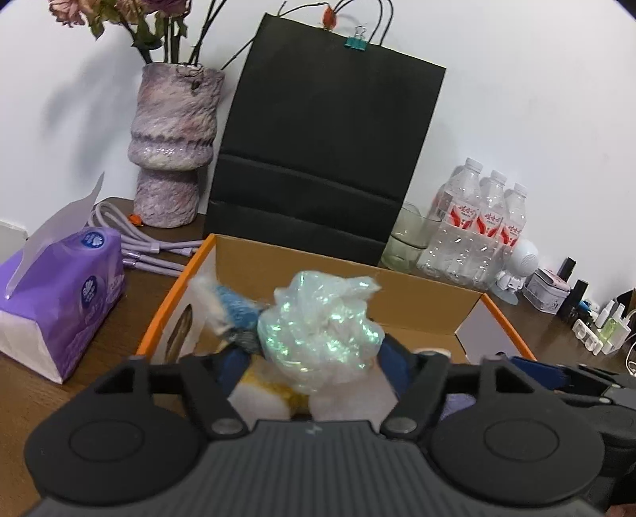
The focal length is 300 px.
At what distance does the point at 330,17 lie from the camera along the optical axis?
0.997 ft

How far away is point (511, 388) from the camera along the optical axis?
73mm

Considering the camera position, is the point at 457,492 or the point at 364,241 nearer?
the point at 457,492

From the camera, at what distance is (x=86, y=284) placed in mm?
185

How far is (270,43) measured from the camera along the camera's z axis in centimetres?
28.9

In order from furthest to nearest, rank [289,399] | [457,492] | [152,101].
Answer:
[152,101] > [289,399] > [457,492]

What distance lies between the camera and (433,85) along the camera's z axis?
0.31 m

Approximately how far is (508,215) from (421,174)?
19.1 cm

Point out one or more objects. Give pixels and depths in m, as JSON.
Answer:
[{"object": "iridescent bag", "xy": [322, 330], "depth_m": 0.134}, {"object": "cardboard box", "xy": [429, 302], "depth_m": 0.337}]

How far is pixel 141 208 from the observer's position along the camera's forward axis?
38.8 cm

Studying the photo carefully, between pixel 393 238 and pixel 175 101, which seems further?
pixel 393 238

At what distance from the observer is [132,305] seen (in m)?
0.26

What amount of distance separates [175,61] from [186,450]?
1.371 feet

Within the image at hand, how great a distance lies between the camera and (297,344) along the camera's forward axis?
0.13 m

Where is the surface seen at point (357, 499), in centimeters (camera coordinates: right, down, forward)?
(0.7, 3.9, 3.9)

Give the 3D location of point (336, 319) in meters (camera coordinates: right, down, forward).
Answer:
(0.010, 0.024, 0.136)

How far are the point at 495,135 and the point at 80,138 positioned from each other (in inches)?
31.97

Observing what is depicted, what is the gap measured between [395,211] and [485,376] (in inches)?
13.38
